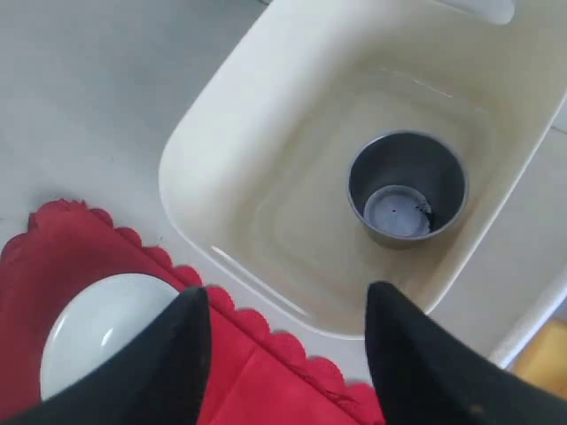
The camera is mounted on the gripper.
> The red cloth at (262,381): still ahead of the fingertips after they advance 10 inches in the direction they face?
no
> Please give the horizontal and the vertical move that line up the jaws with the red cloth. (Unit: inches) Tell me briefly.
1 inch left and 7 inches down, roughly.
